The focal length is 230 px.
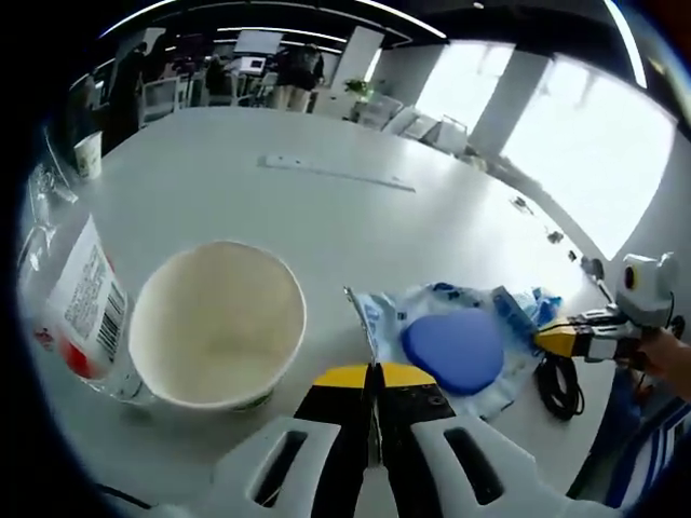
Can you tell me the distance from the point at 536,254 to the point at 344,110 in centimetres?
288.5

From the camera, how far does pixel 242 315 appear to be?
99mm

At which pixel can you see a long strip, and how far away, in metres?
[334, 173], 0.367 metres

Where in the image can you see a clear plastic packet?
[81, 313]

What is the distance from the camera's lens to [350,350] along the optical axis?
0.159m

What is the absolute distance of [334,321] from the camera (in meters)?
0.172

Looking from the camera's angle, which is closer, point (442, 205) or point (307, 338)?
point (307, 338)

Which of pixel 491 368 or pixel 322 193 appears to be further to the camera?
pixel 322 193

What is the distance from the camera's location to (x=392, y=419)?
0.065m

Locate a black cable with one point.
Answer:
(559, 384)

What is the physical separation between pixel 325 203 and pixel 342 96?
290.4cm

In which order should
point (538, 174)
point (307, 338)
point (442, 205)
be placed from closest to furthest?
1. point (307, 338)
2. point (442, 205)
3. point (538, 174)

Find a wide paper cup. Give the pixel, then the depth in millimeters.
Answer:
(216, 324), 94 millimeters

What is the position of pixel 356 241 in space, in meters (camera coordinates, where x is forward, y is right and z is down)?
(0.253, -0.012, -0.028)

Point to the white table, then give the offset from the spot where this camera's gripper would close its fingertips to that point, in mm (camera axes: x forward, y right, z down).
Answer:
(325, 227), offset (127, -45, -95)

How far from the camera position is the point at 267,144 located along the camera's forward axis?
0.385m

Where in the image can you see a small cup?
[87, 153]

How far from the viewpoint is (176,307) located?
7.3cm

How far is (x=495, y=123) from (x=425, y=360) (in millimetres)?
3088

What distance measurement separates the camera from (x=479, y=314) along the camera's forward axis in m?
0.201

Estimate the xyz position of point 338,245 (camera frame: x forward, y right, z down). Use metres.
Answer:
(0.236, -0.030, -0.022)

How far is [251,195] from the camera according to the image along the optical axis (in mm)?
247

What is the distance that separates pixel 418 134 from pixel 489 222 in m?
2.721
